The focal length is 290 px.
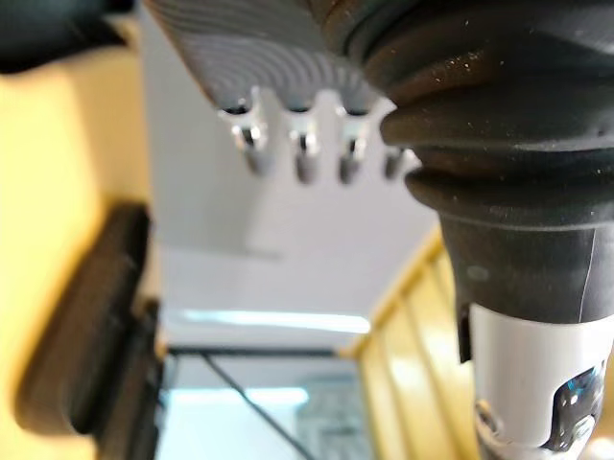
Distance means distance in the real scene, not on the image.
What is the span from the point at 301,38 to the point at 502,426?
106 mm

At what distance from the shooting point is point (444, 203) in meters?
0.056

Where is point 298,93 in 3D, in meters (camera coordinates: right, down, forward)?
(-0.005, -0.044, 0.089)

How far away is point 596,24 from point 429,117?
0.087 feet

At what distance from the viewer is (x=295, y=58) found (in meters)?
0.078

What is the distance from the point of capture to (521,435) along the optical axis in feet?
0.222

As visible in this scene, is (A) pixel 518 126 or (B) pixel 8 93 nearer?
(A) pixel 518 126

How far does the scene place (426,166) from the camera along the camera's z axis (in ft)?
0.202

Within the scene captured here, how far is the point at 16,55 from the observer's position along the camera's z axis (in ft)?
0.539

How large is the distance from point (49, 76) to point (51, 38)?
0.177 feet

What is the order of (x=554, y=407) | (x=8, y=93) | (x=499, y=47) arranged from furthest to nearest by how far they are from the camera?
(x=8, y=93)
(x=554, y=407)
(x=499, y=47)

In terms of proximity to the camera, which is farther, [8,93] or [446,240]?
[8,93]

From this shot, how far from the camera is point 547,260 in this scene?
0.054 m

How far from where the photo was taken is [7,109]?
0.622 ft

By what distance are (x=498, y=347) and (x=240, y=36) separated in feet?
0.316

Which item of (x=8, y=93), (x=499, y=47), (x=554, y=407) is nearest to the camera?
(x=499, y=47)

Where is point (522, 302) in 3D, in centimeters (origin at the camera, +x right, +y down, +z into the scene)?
(4.3, 1.3, 6.0)

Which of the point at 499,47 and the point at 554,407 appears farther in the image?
the point at 554,407

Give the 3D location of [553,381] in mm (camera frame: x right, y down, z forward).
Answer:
(51, 31, 62)

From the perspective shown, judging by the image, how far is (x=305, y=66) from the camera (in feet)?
0.262

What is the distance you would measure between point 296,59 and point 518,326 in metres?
0.084

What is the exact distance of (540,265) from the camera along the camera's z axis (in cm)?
5.5

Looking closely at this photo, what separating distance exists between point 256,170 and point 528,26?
177 mm
